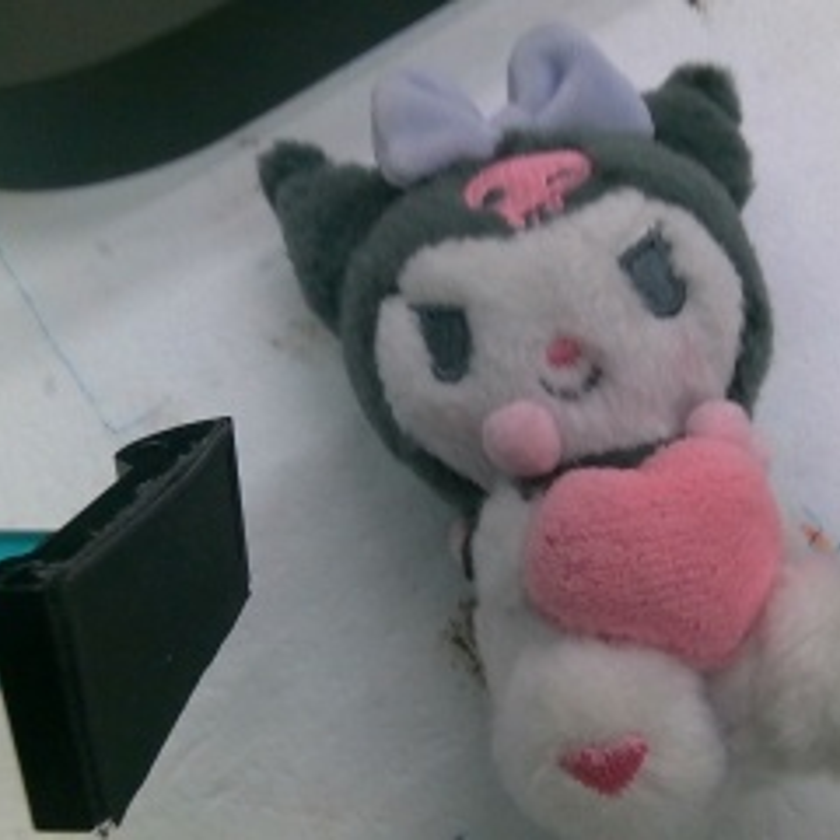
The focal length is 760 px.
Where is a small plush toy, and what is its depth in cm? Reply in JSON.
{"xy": [526, 264], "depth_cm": 10.1}
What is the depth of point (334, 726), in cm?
13.1
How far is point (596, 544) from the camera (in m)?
0.083
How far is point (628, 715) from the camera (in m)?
0.078
